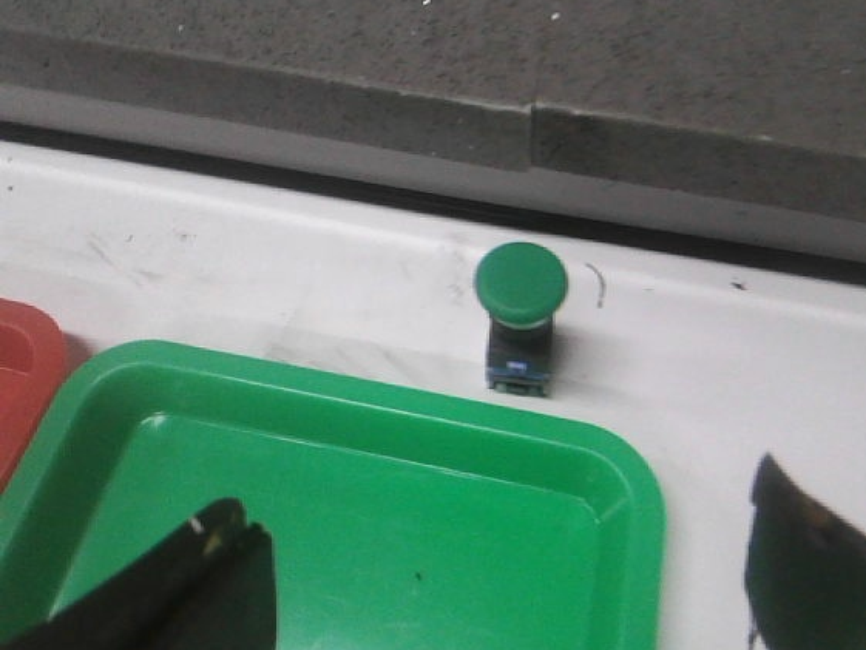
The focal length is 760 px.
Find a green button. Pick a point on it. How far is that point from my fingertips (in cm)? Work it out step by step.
Where the fingertips would meet: pixel (508, 548), depth ≈ 11.7 cm
Green button: pixel (519, 281), depth ≈ 30.2 cm
Forward = object depth - fingertip depth = 30.2 - 11.7 = 18.5 cm
Right of the fingertips ≈ 0.9 cm
Down from the fingertips ≈ -5.5 cm
Distance = √(forward² + right² + down²) = √(18.5² + 0.9² + (-5.5)²) = 19.3 cm
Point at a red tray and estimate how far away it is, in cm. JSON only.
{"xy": [33, 341], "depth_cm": 34.5}
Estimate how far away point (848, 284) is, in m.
0.39
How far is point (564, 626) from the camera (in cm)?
30.8
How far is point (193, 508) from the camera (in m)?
0.33
